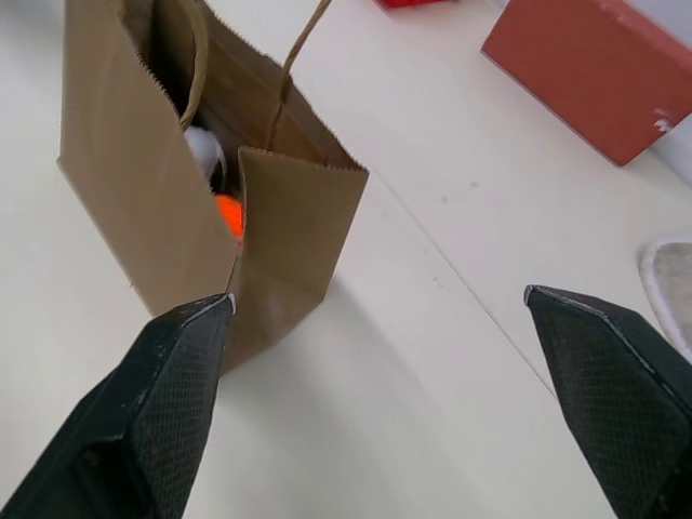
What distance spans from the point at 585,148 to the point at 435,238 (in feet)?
1.068

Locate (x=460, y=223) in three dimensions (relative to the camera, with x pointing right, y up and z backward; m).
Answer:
(0.109, 0.032, -0.391)

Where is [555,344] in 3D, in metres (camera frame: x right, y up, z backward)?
(0.046, -0.018, -0.091)

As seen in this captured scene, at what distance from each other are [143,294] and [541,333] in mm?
221

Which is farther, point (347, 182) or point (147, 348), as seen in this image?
point (347, 182)

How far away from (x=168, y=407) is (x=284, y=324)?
7.17 inches

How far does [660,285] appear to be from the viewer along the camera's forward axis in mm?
439

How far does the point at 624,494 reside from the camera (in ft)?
0.225

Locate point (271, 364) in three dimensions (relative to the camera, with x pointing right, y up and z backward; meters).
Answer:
(-0.042, -0.066, -0.263)

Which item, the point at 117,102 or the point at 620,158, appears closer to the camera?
the point at 117,102

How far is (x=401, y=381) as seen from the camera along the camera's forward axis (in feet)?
0.938

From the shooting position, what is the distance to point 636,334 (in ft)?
0.225

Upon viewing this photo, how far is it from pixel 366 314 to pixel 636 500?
23.9 cm

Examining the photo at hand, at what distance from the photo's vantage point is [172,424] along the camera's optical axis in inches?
2.65

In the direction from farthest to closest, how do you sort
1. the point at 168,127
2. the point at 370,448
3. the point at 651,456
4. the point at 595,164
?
1. the point at 595,164
2. the point at 370,448
3. the point at 168,127
4. the point at 651,456

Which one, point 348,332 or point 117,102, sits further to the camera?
point 348,332

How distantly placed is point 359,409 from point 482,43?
0.564 meters

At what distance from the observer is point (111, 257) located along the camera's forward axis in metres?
0.266

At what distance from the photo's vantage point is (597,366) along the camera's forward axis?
0.075 metres

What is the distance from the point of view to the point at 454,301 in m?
0.341

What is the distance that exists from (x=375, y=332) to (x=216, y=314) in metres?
0.217

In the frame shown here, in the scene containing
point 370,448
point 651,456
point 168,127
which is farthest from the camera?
point 370,448

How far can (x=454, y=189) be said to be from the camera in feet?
1.358
